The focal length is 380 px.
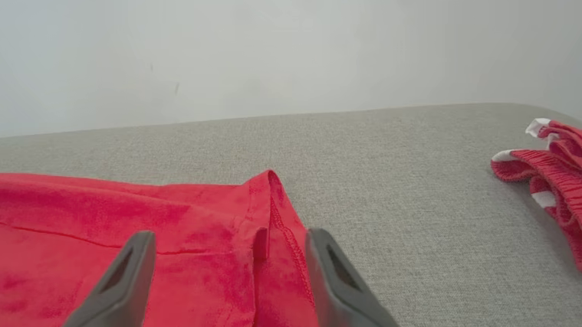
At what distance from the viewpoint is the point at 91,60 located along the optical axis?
575 millimetres

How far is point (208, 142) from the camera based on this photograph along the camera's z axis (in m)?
0.379

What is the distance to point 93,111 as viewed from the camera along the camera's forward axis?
607mm

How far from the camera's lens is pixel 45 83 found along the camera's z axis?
0.582 m

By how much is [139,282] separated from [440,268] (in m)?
0.186

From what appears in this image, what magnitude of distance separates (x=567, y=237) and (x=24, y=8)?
0.682m

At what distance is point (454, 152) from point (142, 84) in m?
0.463

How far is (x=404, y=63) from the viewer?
62.1 cm

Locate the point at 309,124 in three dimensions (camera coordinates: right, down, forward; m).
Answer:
(0.018, -0.041, 0.427)

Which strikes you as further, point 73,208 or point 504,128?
point 504,128

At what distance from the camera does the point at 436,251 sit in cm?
23.4

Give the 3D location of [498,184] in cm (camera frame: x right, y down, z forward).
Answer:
(15.4, 1.7, 30.1)

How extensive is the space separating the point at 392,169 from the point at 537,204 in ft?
0.331

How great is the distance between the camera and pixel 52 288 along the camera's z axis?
0.169 meters

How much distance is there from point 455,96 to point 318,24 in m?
0.245

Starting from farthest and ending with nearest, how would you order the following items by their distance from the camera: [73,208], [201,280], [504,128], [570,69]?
[570,69], [504,128], [73,208], [201,280]

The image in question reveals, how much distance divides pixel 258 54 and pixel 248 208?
39.3cm

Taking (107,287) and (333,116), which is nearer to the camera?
(107,287)

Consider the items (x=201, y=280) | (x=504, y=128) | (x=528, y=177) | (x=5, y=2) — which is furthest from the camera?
(x=5, y=2)

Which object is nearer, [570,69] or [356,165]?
[356,165]

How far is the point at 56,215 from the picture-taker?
214 millimetres

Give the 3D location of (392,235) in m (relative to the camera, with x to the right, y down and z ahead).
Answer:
(0.064, 0.046, 0.246)

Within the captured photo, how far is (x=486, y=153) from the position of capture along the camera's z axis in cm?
35.0
